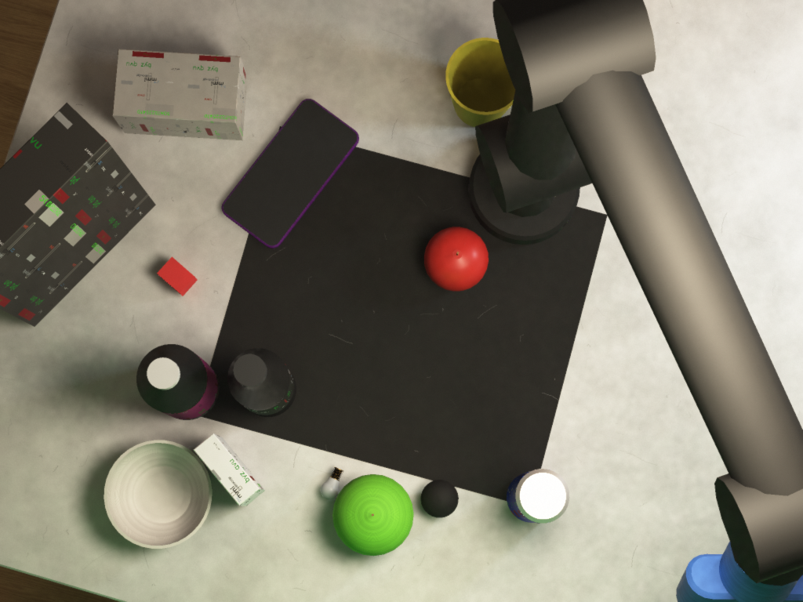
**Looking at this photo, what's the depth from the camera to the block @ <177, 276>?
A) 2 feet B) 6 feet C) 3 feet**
B

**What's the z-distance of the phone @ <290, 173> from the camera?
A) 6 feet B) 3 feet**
A

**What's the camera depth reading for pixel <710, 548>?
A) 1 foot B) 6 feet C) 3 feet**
B

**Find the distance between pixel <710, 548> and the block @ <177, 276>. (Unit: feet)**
2 feet

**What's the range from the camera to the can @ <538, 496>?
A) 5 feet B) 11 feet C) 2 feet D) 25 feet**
A

